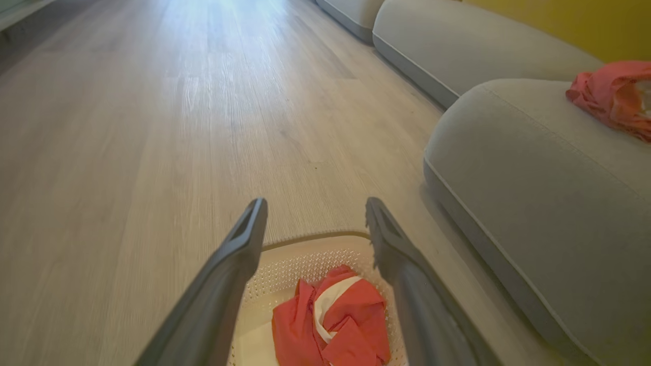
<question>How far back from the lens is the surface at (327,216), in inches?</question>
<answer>25.6 in</answer>
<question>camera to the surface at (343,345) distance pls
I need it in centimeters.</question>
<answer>37.4 cm</answer>
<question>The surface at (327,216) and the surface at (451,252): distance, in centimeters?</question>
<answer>32.5 cm</answer>
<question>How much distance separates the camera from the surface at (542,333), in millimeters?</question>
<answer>450 mm</answer>
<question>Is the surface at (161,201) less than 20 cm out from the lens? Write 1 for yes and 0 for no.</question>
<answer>0</answer>
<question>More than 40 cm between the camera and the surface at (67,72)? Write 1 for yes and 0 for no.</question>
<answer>1</answer>
